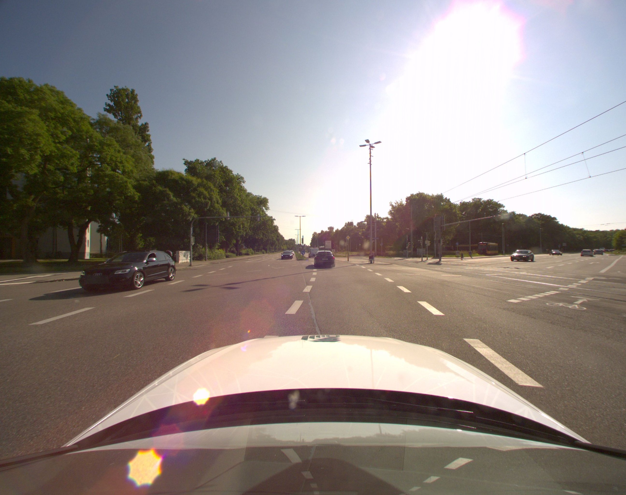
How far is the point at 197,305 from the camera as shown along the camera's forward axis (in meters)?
6.69

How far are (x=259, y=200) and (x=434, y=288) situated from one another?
61755 mm

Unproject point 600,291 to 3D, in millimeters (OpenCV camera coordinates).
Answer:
(11672, 1834, 9646)

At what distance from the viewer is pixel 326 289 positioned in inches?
364

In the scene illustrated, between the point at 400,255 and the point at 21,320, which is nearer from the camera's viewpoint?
the point at 21,320

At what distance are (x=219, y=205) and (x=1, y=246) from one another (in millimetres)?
39042

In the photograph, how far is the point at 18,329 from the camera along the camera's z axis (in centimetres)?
486

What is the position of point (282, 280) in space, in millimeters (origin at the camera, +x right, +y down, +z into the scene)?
(-1793, 1750, 11969)

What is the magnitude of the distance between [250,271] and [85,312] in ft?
38.8

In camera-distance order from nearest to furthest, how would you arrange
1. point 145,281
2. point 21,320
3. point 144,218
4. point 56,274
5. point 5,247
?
point 21,320
point 145,281
point 56,274
point 144,218
point 5,247

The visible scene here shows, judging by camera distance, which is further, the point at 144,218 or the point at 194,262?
the point at 194,262

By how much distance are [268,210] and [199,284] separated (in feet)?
200

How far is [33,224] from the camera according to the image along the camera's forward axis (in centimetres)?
2353

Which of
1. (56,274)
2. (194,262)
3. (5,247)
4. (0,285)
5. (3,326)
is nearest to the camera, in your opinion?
(3,326)

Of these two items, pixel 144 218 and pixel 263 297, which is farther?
pixel 144 218

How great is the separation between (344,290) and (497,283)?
8613 millimetres

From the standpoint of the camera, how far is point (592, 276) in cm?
1464

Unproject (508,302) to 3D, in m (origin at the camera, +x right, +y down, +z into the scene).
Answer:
(5.77, 1.68, 7.09)

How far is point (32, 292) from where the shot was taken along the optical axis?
32.5 ft

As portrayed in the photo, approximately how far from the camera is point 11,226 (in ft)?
75.0

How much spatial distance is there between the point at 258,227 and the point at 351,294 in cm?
6538

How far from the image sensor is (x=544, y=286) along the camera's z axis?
1099 centimetres

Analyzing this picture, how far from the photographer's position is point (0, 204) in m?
23.0
